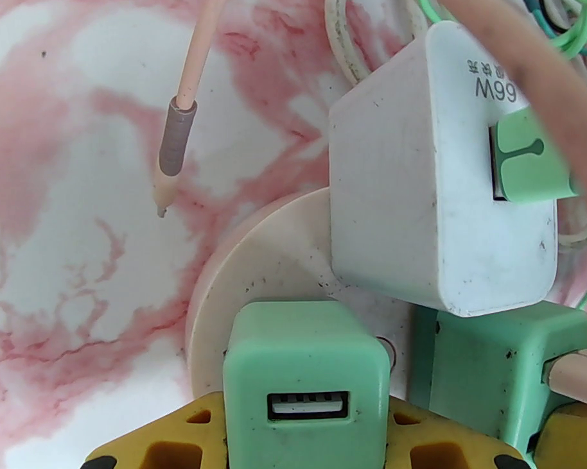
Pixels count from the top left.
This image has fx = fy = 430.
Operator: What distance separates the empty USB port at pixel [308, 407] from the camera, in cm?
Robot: About 6.2 cm
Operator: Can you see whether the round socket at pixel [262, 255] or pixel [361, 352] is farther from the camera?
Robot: The round socket at pixel [262, 255]
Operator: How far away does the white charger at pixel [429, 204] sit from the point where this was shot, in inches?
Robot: About 2.8 in
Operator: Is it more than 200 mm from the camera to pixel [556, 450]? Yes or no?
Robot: No
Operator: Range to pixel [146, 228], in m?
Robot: About 0.127 m
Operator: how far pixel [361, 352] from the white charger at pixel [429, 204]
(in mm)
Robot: About 28 mm
